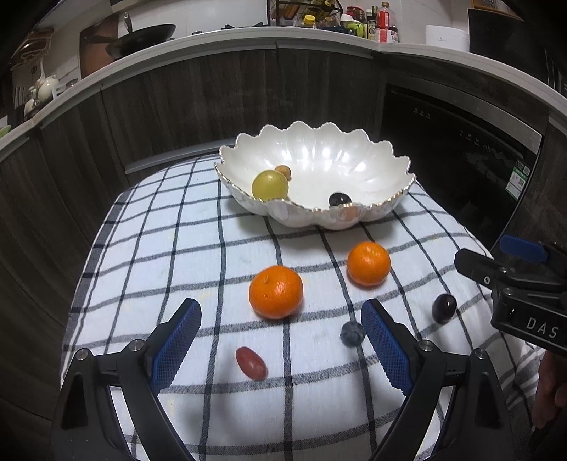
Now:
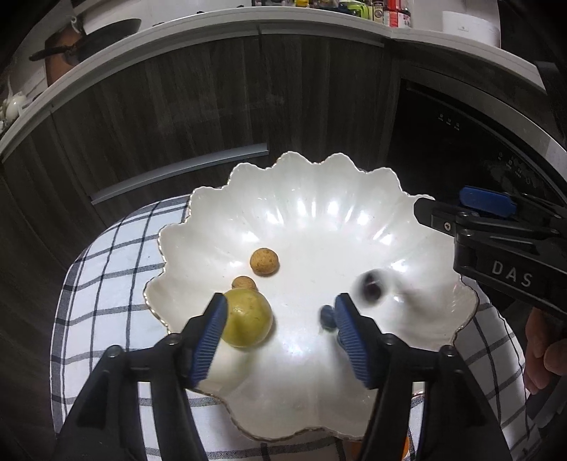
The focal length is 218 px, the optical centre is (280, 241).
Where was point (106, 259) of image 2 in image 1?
[159, 185]
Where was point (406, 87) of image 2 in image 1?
[390, 90]
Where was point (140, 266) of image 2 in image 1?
[190, 184]
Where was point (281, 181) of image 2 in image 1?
[292, 137]
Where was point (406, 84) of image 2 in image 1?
[390, 88]
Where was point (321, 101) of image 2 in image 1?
[322, 102]
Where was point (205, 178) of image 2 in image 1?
hidden
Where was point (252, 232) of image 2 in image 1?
[273, 164]
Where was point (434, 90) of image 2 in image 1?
[411, 90]
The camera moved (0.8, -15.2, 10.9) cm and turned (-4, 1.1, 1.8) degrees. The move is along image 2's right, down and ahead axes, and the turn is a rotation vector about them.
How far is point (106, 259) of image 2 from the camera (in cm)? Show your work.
Same point in image 1: (159, 185)
Lens distortion: too large to triangulate
Depth by eye ≈ 24.1 cm
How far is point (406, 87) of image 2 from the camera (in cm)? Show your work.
Same point in image 1: (390, 90)
Lens distortion: too large to triangulate
Depth by eye ≈ 42.7 cm
